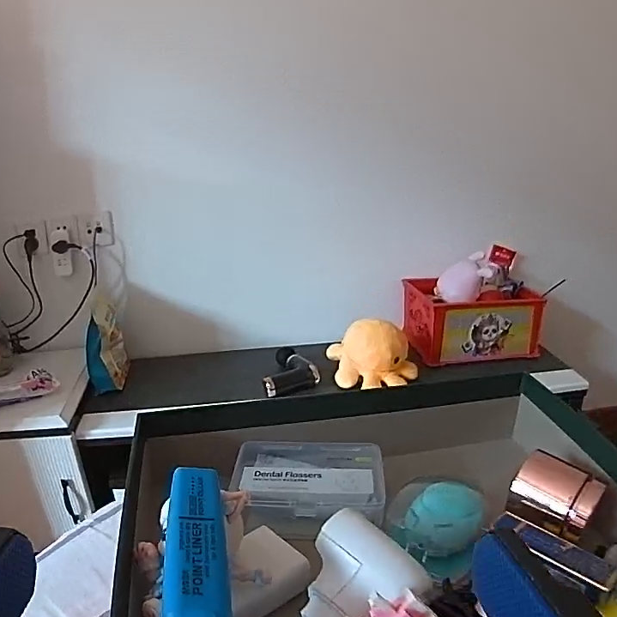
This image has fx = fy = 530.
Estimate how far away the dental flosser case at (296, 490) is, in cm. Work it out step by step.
True span: about 8.0 cm
Edges: (243, 490), (384, 490)
Span in pixels = 384 - 243 = 141 px
Distance from the camera = focal length * true span / span in pixels = 530 * 8.0 / 141 = 30.1 cm
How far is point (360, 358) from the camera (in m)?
1.11
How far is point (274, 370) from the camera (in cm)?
123.6
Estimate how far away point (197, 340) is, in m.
1.37
